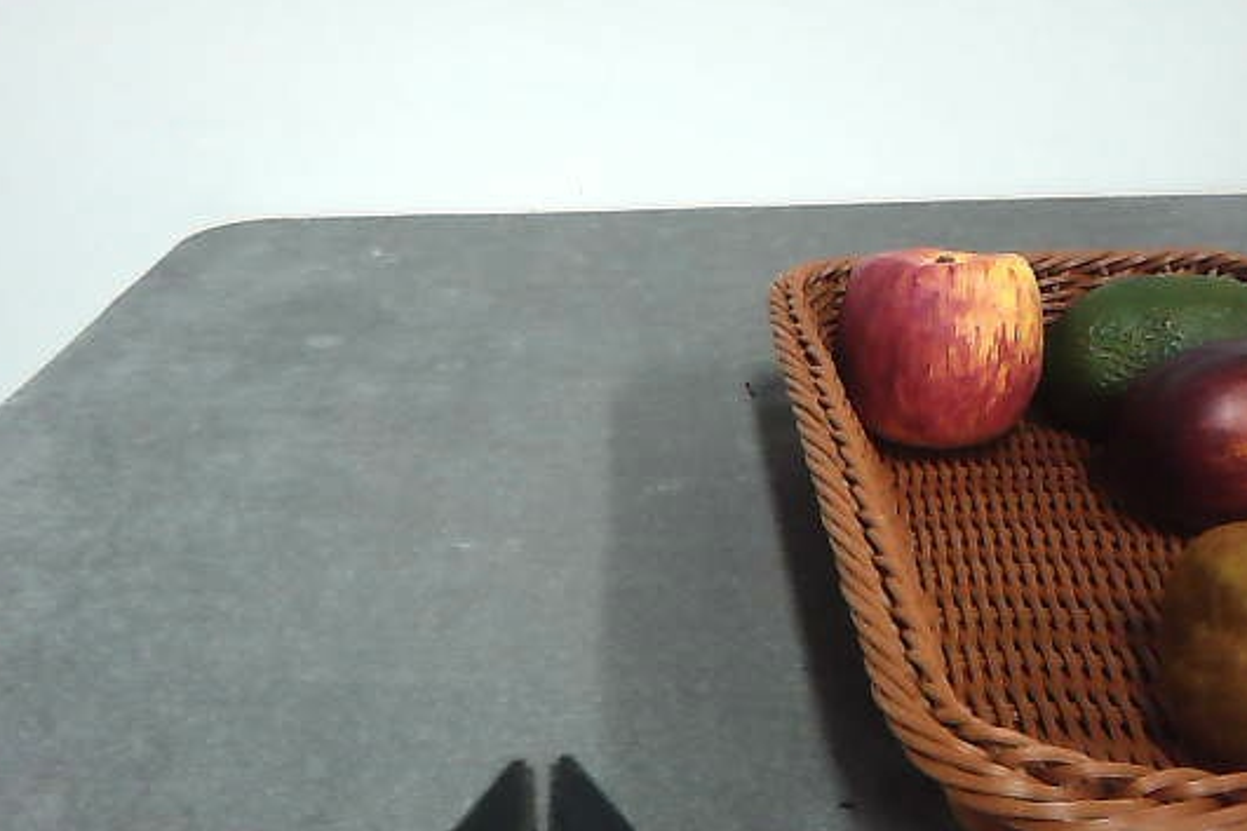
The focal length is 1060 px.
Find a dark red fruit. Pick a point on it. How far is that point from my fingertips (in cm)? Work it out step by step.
Where the fingertips would meet: pixel (552, 790), depth: about 12.3 cm
Dark red fruit: pixel (1212, 428), depth: about 31.6 cm
Ahead = object depth - fingertip depth = 31.6 - 12.3 = 19.3 cm
Right of the fingertips: about 19.6 cm
Down from the fingertips: about -6.1 cm
Distance = sqrt(ahead^2 + right^2 + down^2) = sqrt(19.3^2 + 19.6^2 + (-6.1)^2) = 28.2 cm
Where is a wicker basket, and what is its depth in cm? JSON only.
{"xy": [860, 559], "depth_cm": 26.1}
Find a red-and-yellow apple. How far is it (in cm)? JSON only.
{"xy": [942, 348], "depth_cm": 35.8}
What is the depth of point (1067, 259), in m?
0.413
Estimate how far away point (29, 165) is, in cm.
70.4
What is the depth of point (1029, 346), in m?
0.362
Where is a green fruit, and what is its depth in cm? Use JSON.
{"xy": [1149, 327], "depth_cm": 36.7}
